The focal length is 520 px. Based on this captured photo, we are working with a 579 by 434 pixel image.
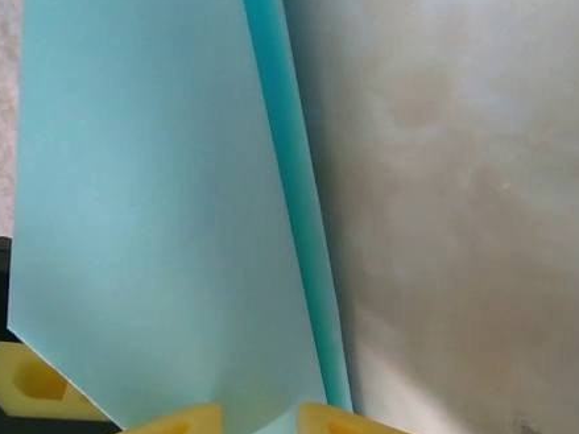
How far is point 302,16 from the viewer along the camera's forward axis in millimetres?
90

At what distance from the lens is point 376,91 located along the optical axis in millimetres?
82

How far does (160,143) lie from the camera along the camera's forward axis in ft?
0.271

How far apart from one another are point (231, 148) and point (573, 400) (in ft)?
0.205

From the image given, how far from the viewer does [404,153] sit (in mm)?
82

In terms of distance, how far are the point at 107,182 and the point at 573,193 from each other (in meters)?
0.066

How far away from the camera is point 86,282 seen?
8.8 cm

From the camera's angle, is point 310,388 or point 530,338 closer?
point 530,338

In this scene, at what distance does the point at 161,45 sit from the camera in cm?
8.0

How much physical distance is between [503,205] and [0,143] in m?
0.368

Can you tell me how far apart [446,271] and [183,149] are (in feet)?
0.151

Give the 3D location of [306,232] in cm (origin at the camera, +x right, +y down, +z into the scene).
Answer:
(0.3, 0.3, 10.0)

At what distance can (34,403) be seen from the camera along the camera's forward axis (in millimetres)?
94

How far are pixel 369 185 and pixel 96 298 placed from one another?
0.168 feet

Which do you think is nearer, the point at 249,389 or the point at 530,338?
the point at 530,338

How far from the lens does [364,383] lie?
0.108m

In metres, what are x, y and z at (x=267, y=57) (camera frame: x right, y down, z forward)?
(-0.004, -0.027, 0.090)

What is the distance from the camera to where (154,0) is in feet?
0.256

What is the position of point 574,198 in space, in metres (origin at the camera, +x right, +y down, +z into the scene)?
(0.034, -0.002, 0.064)

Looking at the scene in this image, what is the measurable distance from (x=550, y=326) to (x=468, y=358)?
1.6cm
